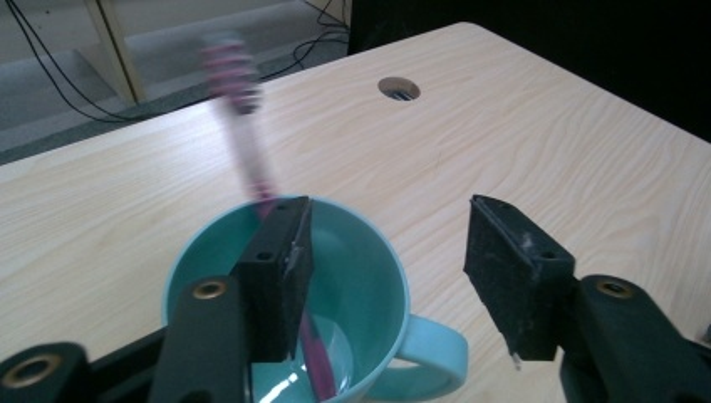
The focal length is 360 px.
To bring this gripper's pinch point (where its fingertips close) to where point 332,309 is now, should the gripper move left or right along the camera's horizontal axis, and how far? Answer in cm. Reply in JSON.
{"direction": "left", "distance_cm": 2.3}

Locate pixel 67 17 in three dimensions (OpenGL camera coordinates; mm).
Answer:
(-821, 525, -1034)

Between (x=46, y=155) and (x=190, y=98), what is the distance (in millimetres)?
1225

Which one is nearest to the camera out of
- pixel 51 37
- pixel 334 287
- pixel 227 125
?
pixel 334 287

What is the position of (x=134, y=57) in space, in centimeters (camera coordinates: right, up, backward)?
(-90.5, 59.0, -148.7)

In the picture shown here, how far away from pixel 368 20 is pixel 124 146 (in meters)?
1.30

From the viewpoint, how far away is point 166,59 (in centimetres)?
151.8

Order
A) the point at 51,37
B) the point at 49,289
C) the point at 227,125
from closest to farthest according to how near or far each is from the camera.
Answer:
1. the point at 49,289
2. the point at 227,125
3. the point at 51,37

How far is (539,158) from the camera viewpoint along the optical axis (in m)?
0.36

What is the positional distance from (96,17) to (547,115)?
4.184 feet

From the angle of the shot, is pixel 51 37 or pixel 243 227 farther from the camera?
pixel 51 37

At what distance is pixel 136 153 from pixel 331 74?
0.22m

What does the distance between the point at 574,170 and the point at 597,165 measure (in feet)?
0.11

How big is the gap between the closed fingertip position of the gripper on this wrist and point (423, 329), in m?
0.05

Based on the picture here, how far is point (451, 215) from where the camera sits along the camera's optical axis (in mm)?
297

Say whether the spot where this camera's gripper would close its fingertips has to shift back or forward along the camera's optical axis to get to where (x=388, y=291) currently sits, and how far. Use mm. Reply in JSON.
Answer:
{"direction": "forward", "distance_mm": 38}

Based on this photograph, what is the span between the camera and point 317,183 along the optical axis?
11.83 inches

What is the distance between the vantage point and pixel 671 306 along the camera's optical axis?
0.27 meters

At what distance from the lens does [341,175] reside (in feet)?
1.02

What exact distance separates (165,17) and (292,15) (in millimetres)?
859

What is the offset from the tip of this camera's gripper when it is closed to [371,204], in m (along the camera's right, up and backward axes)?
(0.003, 0.004, -0.181)

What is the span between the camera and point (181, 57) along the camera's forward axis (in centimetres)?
154.8

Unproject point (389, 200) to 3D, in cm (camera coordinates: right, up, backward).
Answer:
(2.9, 0.0, -29.9)

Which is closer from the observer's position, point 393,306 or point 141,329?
point 393,306

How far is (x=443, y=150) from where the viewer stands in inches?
13.82

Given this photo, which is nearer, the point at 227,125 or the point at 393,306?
the point at 393,306

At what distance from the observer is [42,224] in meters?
0.24
